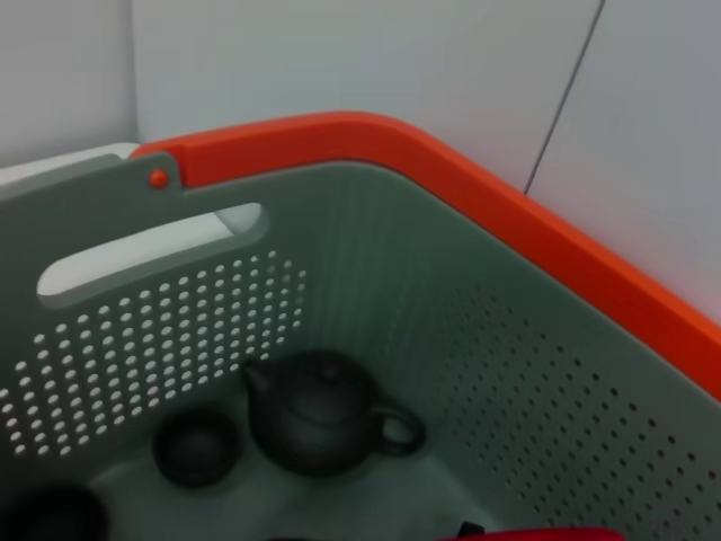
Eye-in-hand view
distance from camera to the black teapot? Give it in cm.
38.8 centimetres
Measure the width of the black teapot from the image. Give it in cm.
8.3 centimetres
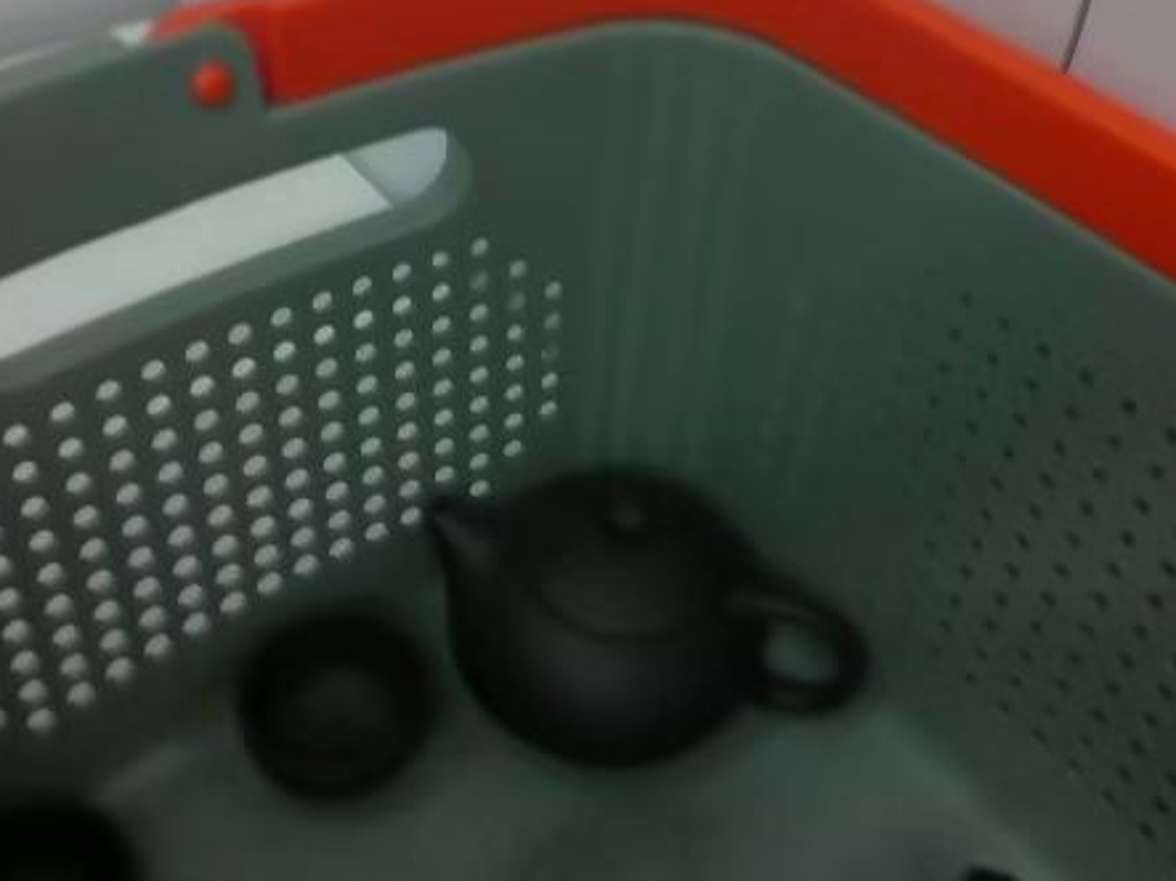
distance from camera to the black teapot located at (617, 616)? Give it in cm.
39.3 centimetres
